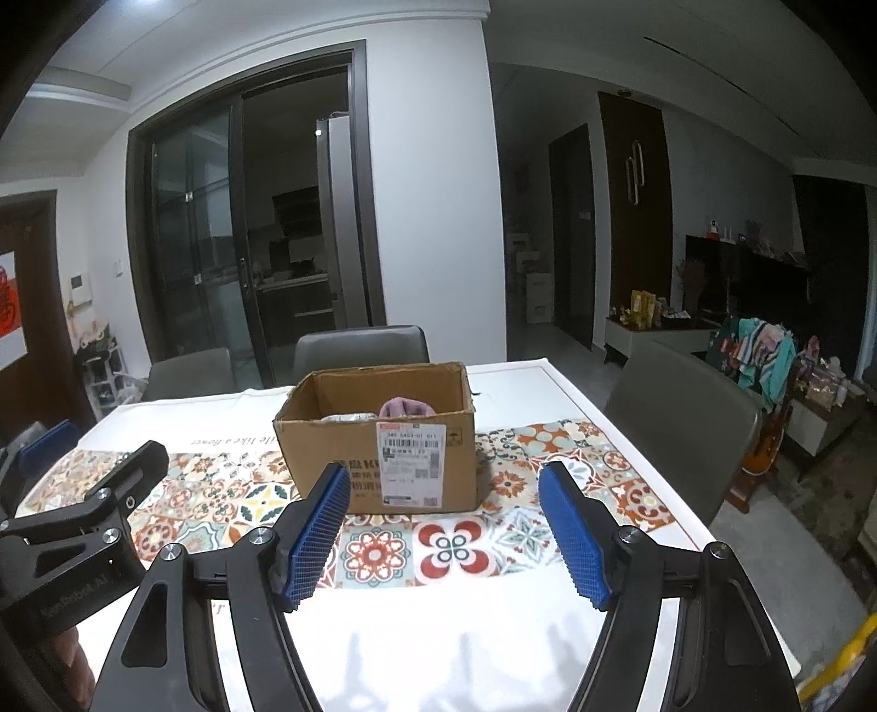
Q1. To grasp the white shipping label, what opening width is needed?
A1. 2.9 inches

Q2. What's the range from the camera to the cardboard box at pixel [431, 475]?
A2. 14.9 inches

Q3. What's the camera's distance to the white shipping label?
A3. 14.2 inches

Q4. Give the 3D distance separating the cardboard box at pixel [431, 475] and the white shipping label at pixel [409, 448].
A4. 1.8 inches

